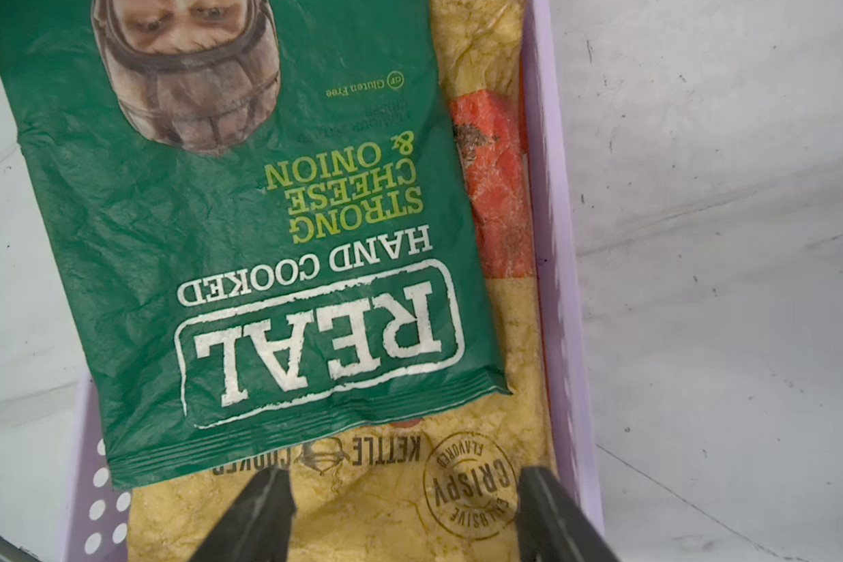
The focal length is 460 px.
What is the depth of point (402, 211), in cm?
20.6
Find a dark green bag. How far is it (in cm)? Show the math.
Location: (204, 4)
Opposite edges: (30, 177), (436, 77)
Size in pixels = √((436 - 30)² + (177 - 77)²) = 418 px
Physical size ≈ 17.9 cm
Distance = focal length × physical size / size in pixels = 460 × 17.9 / 418 = 19.7 cm
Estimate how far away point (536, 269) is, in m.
0.22
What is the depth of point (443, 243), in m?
0.21
